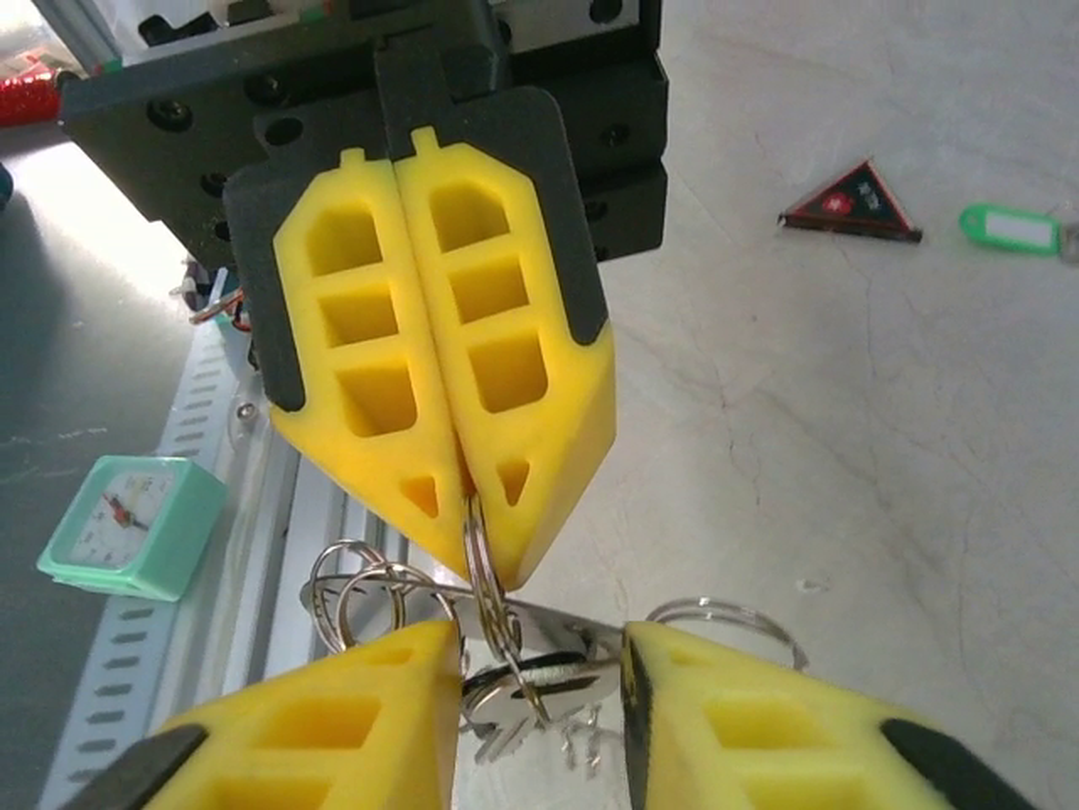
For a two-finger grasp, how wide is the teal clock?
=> 0.068 meters.
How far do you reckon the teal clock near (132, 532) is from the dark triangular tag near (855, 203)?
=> 0.393 meters.
